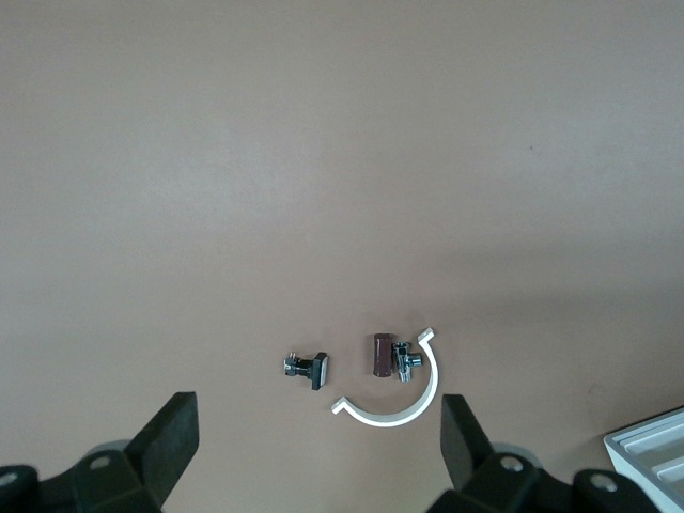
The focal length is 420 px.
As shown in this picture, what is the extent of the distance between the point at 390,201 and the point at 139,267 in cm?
40.1

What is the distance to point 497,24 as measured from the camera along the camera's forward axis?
57.8 cm

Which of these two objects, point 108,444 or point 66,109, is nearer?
point 66,109

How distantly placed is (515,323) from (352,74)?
44.3 centimetres

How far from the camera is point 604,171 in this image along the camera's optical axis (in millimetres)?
598

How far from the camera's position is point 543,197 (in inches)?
23.86

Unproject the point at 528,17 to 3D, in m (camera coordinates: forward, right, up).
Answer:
(0.575, 0.257, 0.341)

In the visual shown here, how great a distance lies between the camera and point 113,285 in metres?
0.646

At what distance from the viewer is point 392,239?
622 millimetres

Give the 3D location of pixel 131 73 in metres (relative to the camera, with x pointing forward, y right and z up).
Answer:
(0.604, -0.314, 0.276)

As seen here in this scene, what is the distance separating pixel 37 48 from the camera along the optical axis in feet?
1.983

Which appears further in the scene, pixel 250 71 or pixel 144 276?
pixel 144 276

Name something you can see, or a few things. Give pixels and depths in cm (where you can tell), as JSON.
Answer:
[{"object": "black clip", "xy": [310, 368], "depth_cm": 63.3}, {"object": "white C-shaped ring", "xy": [399, 417]}]

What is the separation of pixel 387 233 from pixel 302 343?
0.215 m

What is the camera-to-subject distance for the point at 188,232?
0.631m

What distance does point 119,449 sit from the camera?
113 millimetres

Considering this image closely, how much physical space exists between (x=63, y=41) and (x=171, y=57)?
161 mm

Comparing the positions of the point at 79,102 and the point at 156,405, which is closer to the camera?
the point at 79,102
